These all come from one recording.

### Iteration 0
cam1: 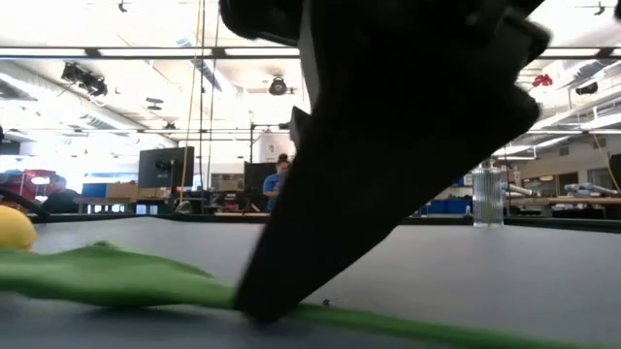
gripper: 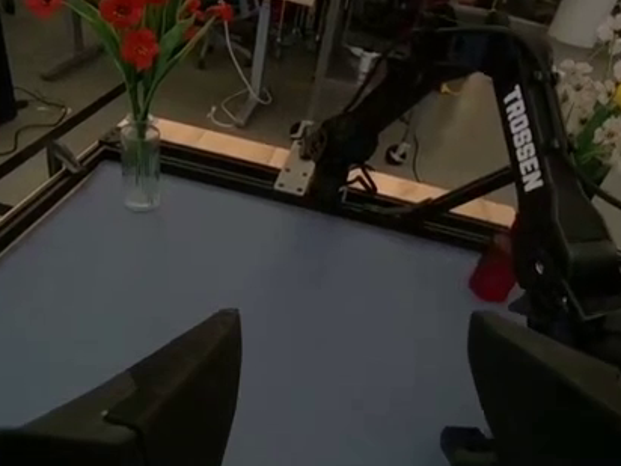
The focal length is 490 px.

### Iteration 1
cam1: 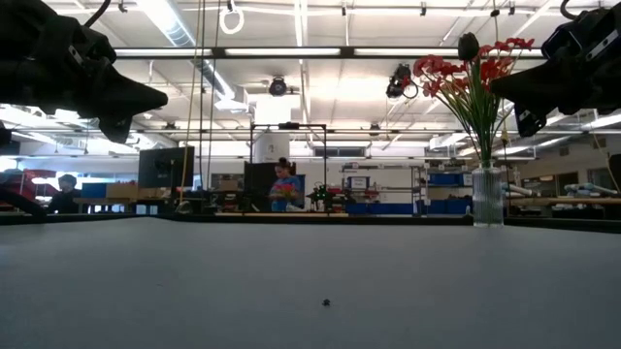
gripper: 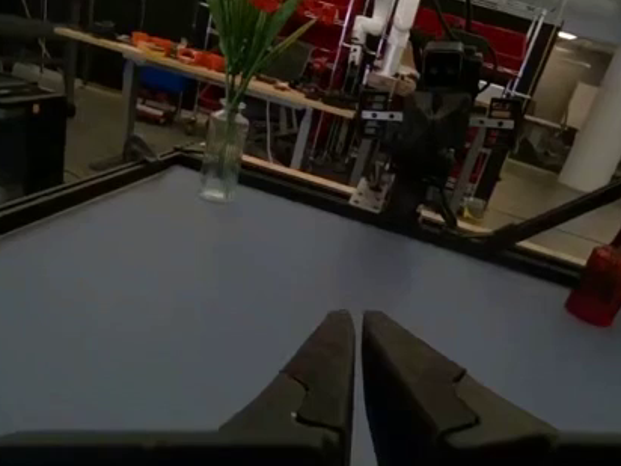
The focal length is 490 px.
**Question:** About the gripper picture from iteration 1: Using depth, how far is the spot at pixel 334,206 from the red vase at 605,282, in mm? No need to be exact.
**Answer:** Around 381 millimetres.

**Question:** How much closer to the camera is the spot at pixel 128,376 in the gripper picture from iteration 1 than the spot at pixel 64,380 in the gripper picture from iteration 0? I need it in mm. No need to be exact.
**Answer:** 143 millimetres.

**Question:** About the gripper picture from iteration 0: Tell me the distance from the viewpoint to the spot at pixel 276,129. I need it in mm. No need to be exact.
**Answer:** Around 2890 millimetres.

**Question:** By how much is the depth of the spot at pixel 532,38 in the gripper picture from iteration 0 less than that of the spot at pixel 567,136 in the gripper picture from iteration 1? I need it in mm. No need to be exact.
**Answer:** 4273 millimetres.

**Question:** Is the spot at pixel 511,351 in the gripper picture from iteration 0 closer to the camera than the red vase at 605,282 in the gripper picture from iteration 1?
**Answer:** Yes.

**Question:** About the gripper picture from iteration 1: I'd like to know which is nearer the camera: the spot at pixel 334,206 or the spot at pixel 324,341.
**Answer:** The spot at pixel 324,341.

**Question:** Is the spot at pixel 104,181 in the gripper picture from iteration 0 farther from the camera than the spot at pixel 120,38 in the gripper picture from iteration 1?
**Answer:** No.

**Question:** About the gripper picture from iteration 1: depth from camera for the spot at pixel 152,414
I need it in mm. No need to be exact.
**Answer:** Around 297 millimetres.

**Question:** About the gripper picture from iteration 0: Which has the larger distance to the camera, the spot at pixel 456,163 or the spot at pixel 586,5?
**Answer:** The spot at pixel 586,5.

